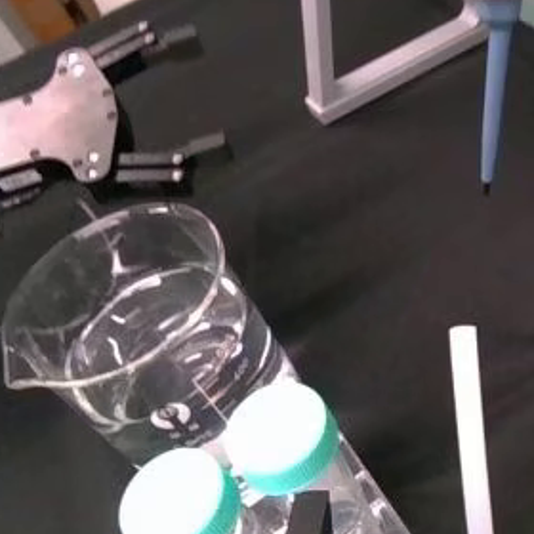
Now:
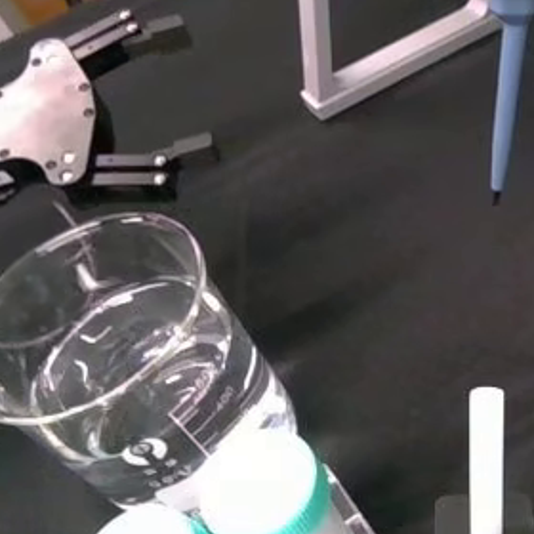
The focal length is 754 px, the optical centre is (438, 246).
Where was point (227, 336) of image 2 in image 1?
[243, 318]
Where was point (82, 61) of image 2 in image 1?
[105, 70]
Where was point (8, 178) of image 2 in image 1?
[38, 176]
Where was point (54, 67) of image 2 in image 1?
[78, 75]
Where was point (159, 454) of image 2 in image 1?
[183, 418]
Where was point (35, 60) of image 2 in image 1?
[61, 68]
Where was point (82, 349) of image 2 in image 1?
[113, 328]
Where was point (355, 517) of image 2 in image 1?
[363, 474]
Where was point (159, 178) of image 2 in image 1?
[176, 175]
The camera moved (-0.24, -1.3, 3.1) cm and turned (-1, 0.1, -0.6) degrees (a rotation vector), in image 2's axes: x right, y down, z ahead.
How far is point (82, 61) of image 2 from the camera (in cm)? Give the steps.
Same point in image 1: (105, 70)
Lens distortion: small
Corrected for the turn = (105, 70) rotated by (1, -0.1, 0.6) degrees = (104, 52)
Disparity in x = 104 - 82 = 22 px
Pixels from centre = 104 - 438 = -334 px
Depth = (focal length * move right - pixels from centre * move ahead) / disparity = (754 * (-0.24) - (-334) * 3.1) / 22 = (-180.96 - (-1035.4)) / 22 = 854.44 / 22 = 38.8 cm
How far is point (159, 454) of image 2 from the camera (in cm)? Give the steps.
Same point in image 1: (183, 418)
Lens distortion: small
Corrected for the turn = (183, 418) rotated by (1, -0.1, 0.6) degrees = (181, 402)
Disparity in y = 402 - 454 = -52 px
Pixels from centre = 402 - 246 = 156 px
Depth = (focal length * move down - pixels from centre * move ahead) / disparity = (754 * (-1.3) - 156 * 3.1) / (-52) = (-980.2 - 483.6) / (-52) = -1463.8 / (-52) = 28.1 cm
